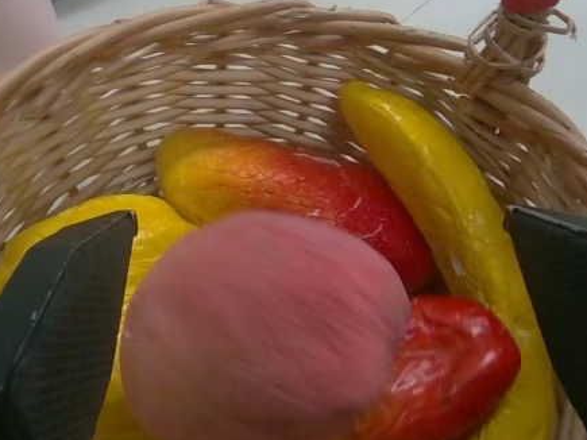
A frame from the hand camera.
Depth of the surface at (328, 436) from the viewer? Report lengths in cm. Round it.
approximately 12 centimetres

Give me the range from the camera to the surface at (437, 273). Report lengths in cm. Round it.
approximately 20 centimetres

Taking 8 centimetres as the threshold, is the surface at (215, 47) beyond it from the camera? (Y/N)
Y

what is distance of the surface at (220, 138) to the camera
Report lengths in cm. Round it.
approximately 21 centimetres

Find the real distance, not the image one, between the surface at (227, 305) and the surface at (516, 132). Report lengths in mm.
approximately 123 millimetres

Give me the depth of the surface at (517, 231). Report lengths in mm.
approximately 101 millimetres

